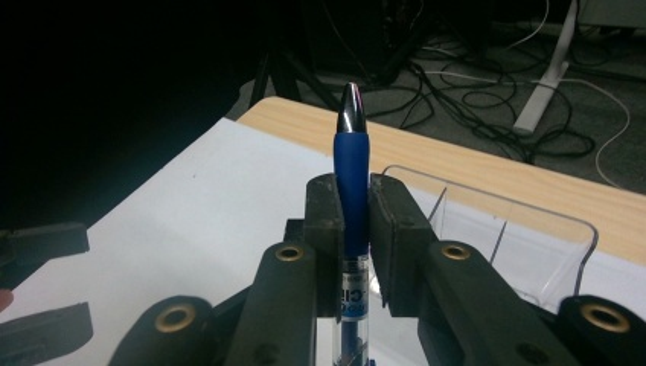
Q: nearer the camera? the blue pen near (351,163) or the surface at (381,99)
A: the blue pen near (351,163)
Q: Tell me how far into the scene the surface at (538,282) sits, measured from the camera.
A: 21.5 cm
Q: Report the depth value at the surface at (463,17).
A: 148.7 cm
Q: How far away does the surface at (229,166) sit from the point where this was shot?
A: 43.6 cm
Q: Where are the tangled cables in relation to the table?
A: The tangled cables are on the floor beyond the table.
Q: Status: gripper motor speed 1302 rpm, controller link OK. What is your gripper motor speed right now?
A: My gripper motor speed is 1302 rpm.
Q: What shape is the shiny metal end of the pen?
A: It is a tapered cone shape.
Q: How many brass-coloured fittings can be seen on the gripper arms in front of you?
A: Four.
